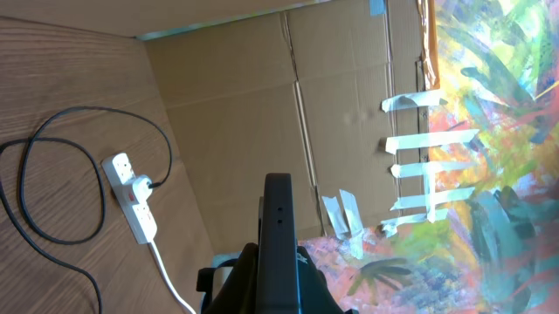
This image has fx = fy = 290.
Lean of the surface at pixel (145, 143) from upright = 90°
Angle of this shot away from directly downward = 88°
